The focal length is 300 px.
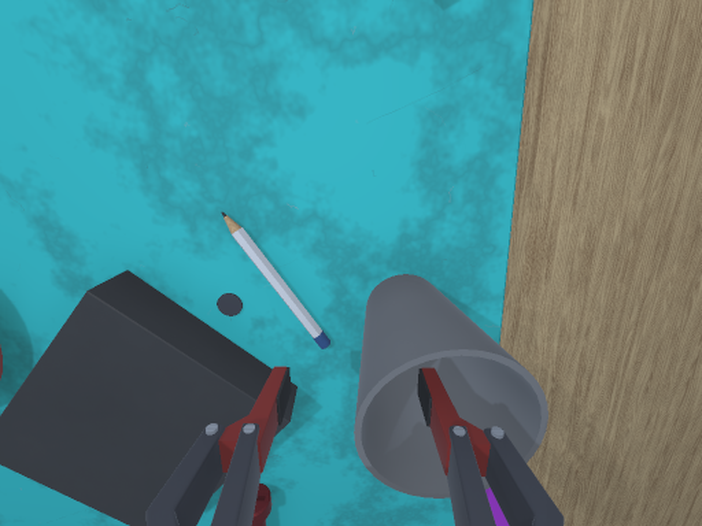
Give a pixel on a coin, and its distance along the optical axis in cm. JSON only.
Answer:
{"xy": [229, 304], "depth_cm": 23.4}

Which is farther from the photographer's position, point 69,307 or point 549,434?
point 549,434

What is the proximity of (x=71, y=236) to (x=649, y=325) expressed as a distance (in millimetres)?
1461

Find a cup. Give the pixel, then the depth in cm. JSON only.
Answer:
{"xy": [469, 382], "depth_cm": 18.4}

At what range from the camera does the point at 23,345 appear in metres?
0.245

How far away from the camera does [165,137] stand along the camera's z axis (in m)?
0.196

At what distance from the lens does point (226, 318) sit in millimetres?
240

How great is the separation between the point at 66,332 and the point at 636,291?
1351 mm

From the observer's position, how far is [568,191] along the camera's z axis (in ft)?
2.852

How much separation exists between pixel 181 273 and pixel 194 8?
166mm

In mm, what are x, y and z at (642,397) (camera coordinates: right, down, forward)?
(1073, 498, 1122)

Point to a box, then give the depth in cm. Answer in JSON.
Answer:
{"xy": [126, 399], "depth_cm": 21.6}

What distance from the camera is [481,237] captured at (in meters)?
0.222

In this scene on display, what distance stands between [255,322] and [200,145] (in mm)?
133

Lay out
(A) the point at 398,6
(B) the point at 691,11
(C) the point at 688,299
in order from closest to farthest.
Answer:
(A) the point at 398,6
(B) the point at 691,11
(C) the point at 688,299

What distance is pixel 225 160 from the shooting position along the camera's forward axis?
202mm

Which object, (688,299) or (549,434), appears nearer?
(688,299)

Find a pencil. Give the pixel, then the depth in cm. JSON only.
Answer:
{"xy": [277, 282], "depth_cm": 22.1}

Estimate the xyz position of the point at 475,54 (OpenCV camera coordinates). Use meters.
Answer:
(0.075, -0.127, 0.184)

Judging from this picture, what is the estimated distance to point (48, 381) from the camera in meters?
0.210

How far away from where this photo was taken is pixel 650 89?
78.8cm
